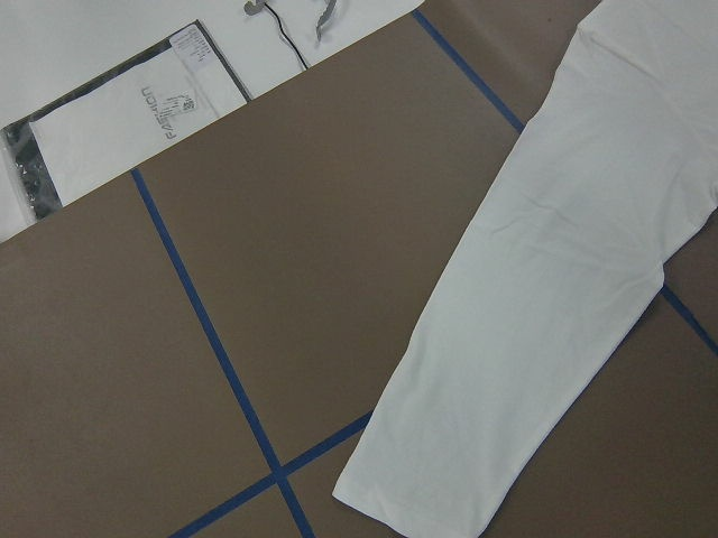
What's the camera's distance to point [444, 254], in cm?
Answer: Close to 53.9 centimeters.
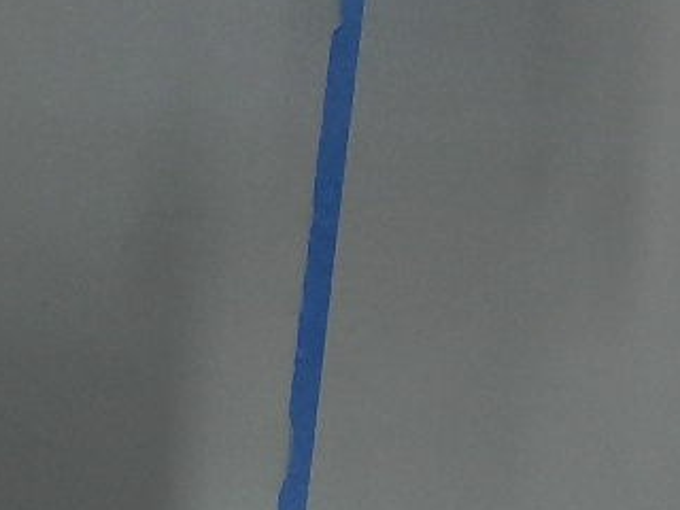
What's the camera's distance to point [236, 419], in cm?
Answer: Close to 33.7 centimeters.
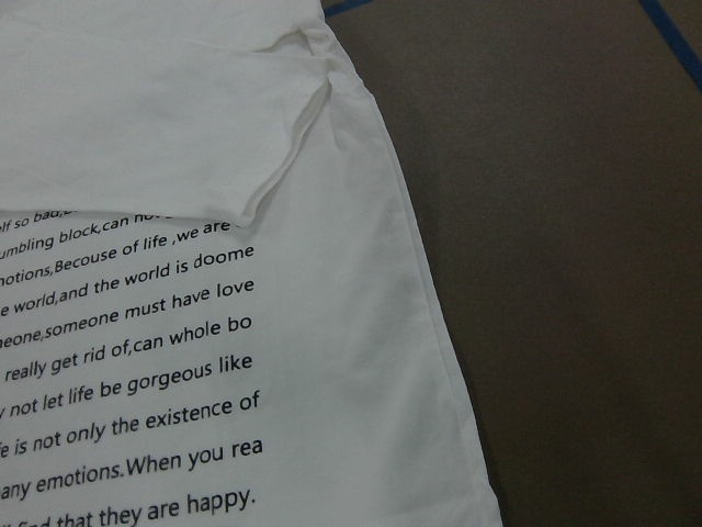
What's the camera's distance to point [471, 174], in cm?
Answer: Close to 29.6 centimeters.
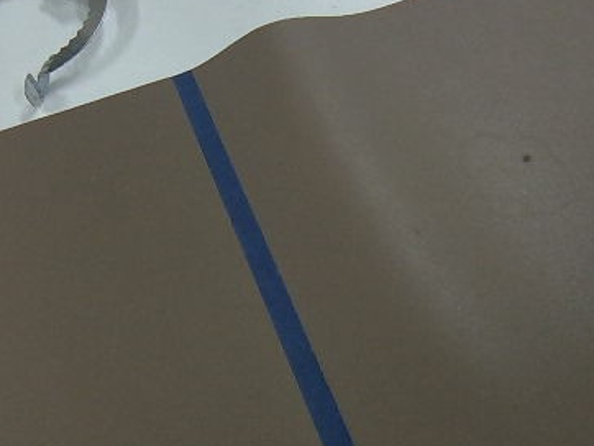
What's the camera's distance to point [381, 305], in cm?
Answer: Close to 29.0 centimeters.
